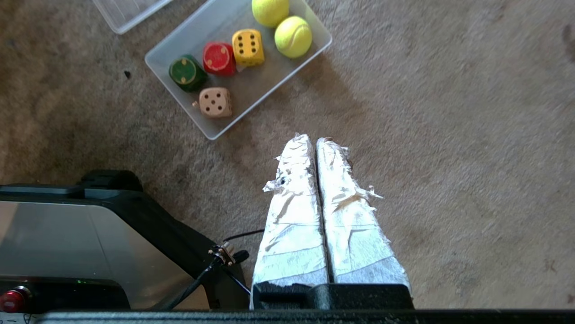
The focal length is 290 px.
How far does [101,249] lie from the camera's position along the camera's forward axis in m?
0.333

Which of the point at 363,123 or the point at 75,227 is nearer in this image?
the point at 75,227

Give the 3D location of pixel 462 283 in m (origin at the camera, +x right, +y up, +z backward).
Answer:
(0.362, -0.249, -0.595)

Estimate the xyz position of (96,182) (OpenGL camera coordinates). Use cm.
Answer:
(-31.0, -3.0, -46.5)

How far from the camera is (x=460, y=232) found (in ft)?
1.899

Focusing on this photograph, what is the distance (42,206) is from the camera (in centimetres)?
32.4

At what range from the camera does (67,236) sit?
0.330 m

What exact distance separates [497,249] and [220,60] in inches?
25.80

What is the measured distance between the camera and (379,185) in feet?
1.855

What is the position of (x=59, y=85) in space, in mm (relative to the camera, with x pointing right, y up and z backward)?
(-444, 152, -558)

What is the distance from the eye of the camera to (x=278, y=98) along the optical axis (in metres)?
0.552

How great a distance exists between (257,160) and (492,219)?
486 mm

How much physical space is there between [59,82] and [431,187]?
0.755m

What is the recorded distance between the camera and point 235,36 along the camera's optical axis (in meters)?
0.495

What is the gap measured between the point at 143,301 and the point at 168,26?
470mm

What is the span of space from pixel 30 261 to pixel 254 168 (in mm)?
347

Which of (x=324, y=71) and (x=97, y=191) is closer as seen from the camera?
(x=97, y=191)

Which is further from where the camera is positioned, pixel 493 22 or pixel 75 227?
pixel 493 22

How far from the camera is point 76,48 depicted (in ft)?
1.802

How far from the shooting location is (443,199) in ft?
1.863

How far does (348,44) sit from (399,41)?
0.095 m
